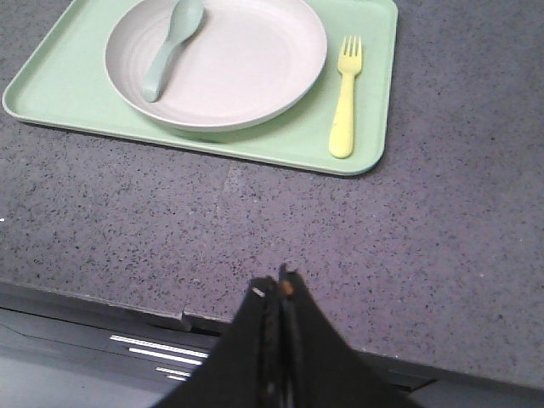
Prompt: The point at <525, 238> is how far from the camera, in cm? Tell me briefly.
Response: 34.1 centimeters or so.

Prompt: The point at <525, 238> is how far from the point at <95, 68>, in cm? Tell me briefly.
Response: Around 44.2 centimeters.

Prompt: Report the depth value at the point at <477, 195>. I need it in cm. Tell me briefly.
Response: It's about 36.4 centimeters away.

Prompt: Distance from the point at <477, 195> to the point at <358, 23>, in cm? Tell me briefly.
Response: Approximately 24.3 centimeters.

Prompt: What's the depth to the point at <14, 20>, in cm? Tell me briefly.
Response: That's 49.7 centimeters.

Prompt: Which of the point at <152, 186> or the point at <358, 23> is the shorter distance from the camera? Tell me briefly.
Response: the point at <152, 186>

